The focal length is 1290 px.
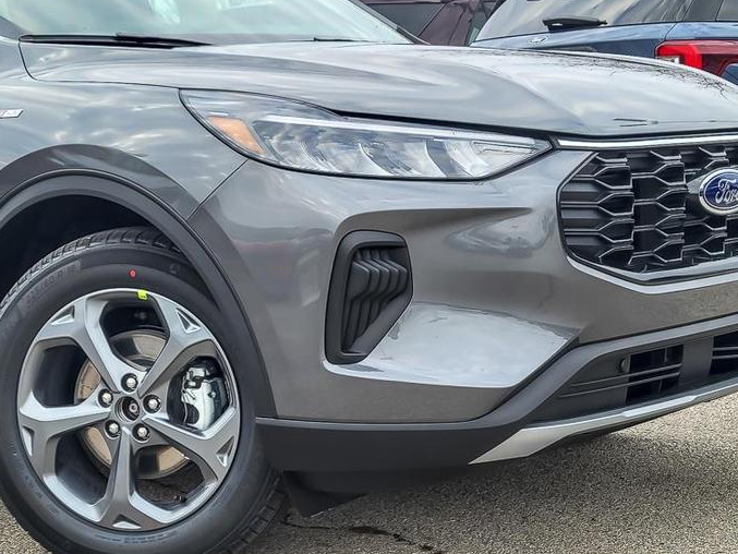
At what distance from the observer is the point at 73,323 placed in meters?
2.94

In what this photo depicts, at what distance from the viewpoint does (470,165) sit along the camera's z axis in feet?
8.86

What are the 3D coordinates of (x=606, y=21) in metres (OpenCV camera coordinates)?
(1.20, -1.29, 6.53)

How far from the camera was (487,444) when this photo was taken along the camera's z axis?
106 inches

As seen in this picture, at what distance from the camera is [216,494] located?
287 centimetres

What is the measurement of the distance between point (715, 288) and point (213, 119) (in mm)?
1201

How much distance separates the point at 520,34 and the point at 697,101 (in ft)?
13.0

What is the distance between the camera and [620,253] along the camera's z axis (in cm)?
278

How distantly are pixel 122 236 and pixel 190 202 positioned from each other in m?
0.26

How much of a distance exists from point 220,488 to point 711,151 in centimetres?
137

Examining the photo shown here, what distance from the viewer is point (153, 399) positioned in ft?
9.42

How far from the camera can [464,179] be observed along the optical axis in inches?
105

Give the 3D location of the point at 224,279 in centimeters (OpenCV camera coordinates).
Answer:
(-31, 1, 272)

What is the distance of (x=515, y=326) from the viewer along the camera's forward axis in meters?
2.68

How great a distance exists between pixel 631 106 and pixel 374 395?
35.3 inches

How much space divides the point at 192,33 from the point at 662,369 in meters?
1.55

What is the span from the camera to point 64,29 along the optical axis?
3344 mm

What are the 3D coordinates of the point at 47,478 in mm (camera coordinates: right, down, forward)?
(-753, 471, 2981)
